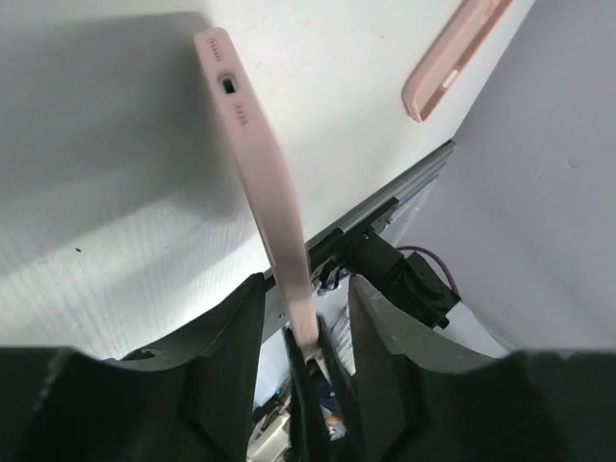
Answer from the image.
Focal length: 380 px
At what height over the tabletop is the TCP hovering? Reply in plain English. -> The drop is 74 mm.
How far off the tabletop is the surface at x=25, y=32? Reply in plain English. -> It's 0 mm up.
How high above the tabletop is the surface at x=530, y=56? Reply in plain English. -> Its height is 26 mm.
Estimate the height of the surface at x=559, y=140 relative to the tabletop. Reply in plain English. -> It's 129 mm up.
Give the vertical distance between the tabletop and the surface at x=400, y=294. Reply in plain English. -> It's 95 mm up.
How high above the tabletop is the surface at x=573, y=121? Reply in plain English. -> It's 127 mm up.
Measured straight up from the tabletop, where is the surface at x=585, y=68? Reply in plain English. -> Its height is 94 mm.
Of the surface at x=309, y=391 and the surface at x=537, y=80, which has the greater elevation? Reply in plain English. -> The surface at x=309, y=391 is higher.
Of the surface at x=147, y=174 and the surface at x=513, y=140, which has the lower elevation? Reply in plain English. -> It's the surface at x=147, y=174.
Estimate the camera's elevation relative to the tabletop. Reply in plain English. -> The camera is at 110 mm.
